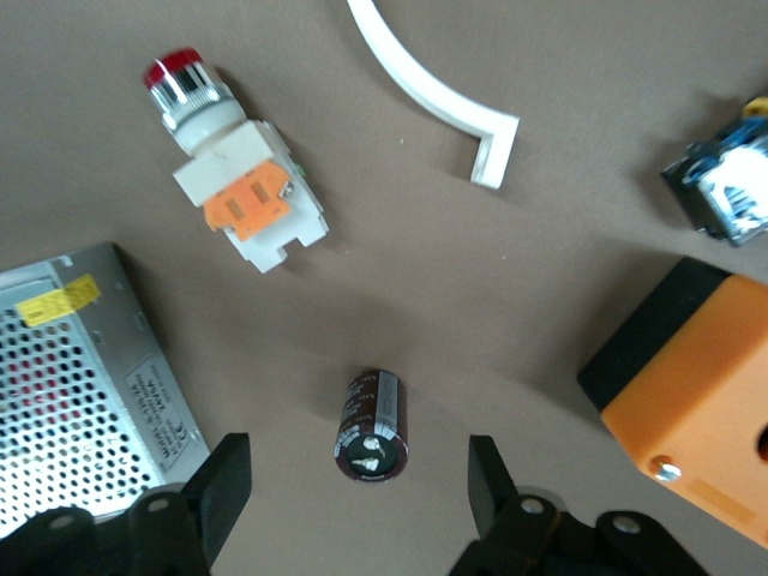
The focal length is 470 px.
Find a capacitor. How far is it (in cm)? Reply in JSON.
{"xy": [372, 425], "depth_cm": 18.1}
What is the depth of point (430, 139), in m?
0.189
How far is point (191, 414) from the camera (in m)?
0.232
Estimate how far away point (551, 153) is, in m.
0.190
